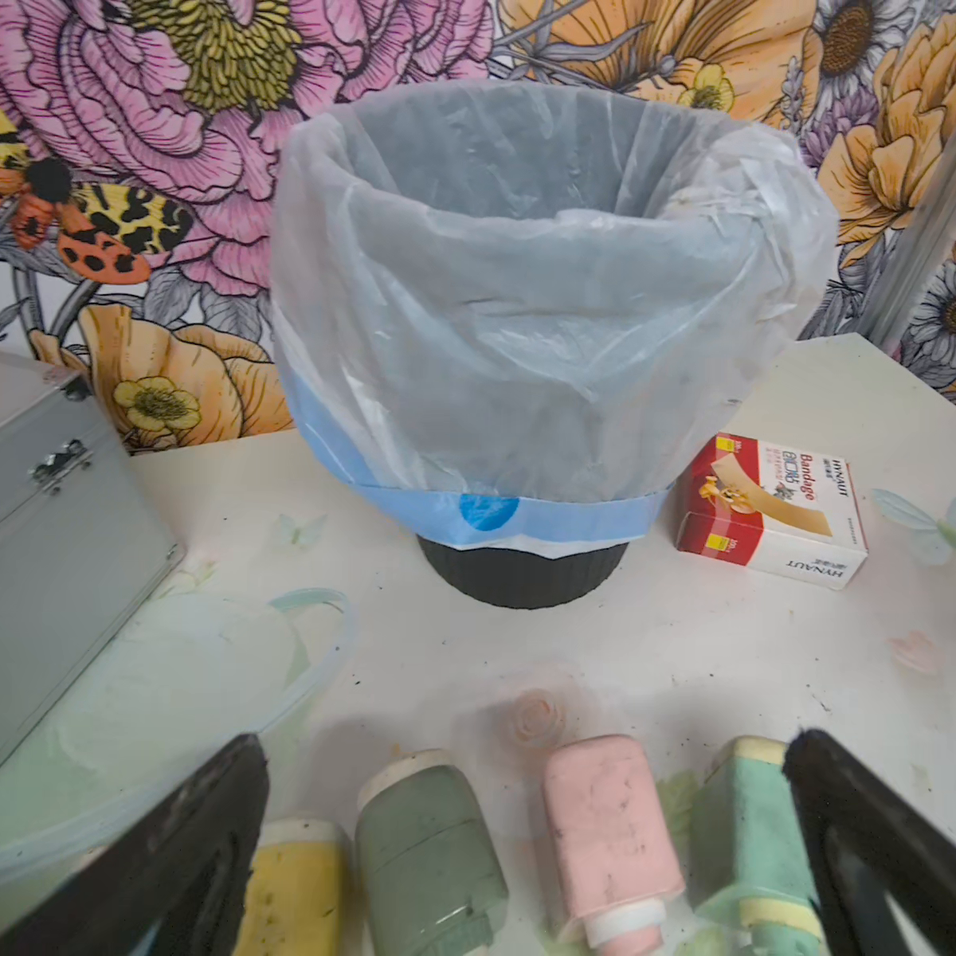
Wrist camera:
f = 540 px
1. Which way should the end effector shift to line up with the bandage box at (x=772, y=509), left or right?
right
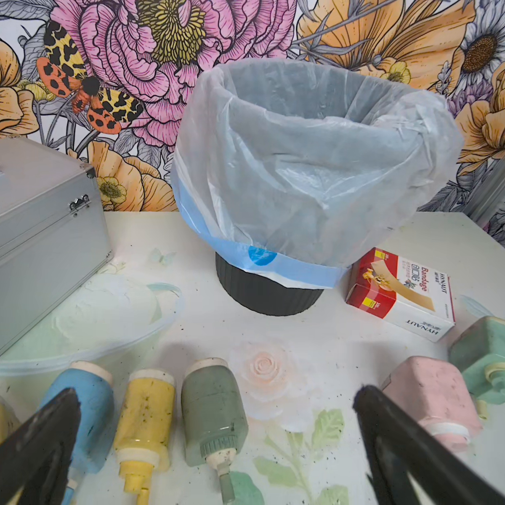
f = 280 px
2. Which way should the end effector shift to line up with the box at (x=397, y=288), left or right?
right
